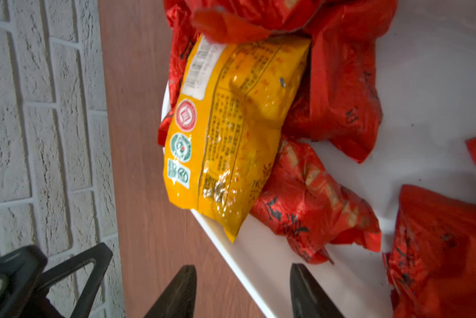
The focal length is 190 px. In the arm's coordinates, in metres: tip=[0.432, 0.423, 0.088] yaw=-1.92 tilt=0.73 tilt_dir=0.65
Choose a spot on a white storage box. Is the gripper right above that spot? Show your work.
White storage box: at (454, 47)
Spot straight below the gripper: (301, 230)
Error right in the picture: about 0.075 m
Error up in the picture: about 0.105 m
Picture right, in the arm's axes = (cos(yaw), sin(yaw)) = (cos(-1.92), sin(-1.92)) = (-0.342, -0.940)
Picture up, in the arm's axes = (-sin(yaw), cos(yaw)) = (0.940, -0.342)
Move = error right * picture right + error up * picture up = 0.075 * (-0.342, -0.940) + 0.105 * (0.940, -0.342) = (0.073, -0.106) m
New position = tip + move = (0.432, 0.423) + (0.073, -0.106) = (0.505, 0.317) m
Distance to move = sqrt(0.073^2 + (-0.106)^2) = 0.129 m
Lined up (within 0.02 m)? 0.129 >= 0.02, so no
